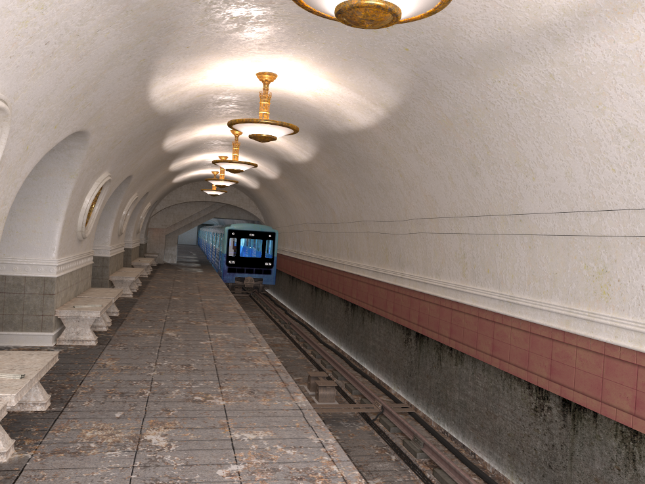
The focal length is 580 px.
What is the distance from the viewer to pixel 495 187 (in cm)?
688

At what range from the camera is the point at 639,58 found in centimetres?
410

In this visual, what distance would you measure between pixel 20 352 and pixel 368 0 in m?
4.55

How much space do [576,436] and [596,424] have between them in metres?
0.35

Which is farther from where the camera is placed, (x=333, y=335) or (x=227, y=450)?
(x=333, y=335)

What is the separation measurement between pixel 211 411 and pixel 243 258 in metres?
17.7

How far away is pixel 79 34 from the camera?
4507 mm

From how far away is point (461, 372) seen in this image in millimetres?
8325

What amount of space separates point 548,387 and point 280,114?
22.0 ft

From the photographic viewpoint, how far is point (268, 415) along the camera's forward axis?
5.71m

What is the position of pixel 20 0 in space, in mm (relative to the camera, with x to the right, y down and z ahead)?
(-1796, -1432, 3464)

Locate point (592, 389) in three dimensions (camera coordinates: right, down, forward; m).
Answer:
(2.57, 1.40, 5.54)

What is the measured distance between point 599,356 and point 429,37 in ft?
11.3

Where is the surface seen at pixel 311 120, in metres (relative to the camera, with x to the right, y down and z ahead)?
(-0.20, -2.16, 10.34)

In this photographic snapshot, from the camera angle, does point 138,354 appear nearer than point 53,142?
No

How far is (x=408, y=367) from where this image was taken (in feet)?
33.6

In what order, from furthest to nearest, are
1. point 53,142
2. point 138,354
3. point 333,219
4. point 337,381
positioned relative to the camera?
point 333,219 > point 337,381 > point 138,354 > point 53,142

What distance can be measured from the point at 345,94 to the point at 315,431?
15.8ft

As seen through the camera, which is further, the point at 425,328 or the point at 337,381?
the point at 337,381

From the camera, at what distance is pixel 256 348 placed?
8.98m

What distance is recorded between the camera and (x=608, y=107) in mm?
4652

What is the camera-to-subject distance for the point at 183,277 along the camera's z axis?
827 inches

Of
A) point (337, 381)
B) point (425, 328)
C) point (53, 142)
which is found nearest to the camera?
point (53, 142)
